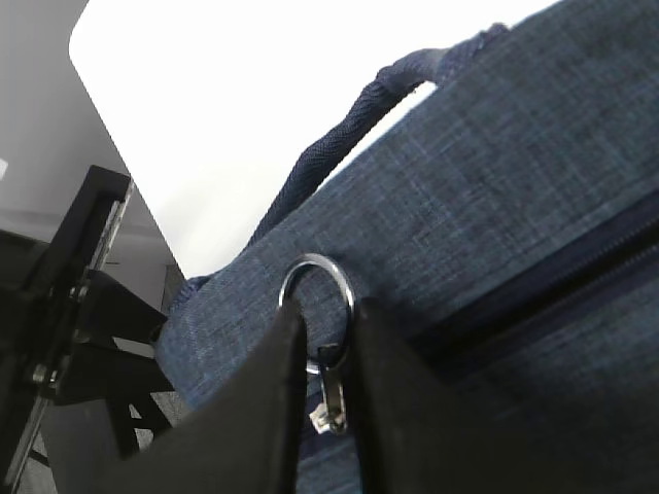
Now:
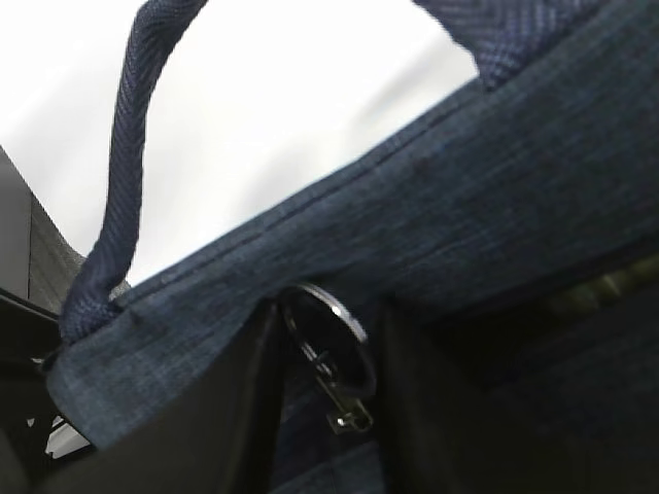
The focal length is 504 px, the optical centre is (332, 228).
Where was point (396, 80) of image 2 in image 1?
hidden
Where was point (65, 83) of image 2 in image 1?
[197, 155]
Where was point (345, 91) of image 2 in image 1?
hidden
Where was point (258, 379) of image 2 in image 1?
on the gripper
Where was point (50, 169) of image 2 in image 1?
[179, 223]
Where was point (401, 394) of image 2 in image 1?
on the gripper
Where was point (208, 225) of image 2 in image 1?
hidden
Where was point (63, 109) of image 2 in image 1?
[193, 175]
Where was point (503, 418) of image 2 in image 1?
on the gripper
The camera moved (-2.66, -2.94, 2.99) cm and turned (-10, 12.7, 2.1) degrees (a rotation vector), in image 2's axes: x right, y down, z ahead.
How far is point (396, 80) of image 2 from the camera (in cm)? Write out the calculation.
Match in image 1: hidden, so can't triangulate
Estimated depth: about 28.1 cm
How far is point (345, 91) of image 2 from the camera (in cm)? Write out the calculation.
Match in image 1: hidden, so can't triangulate
Estimated depth: about 29.2 cm
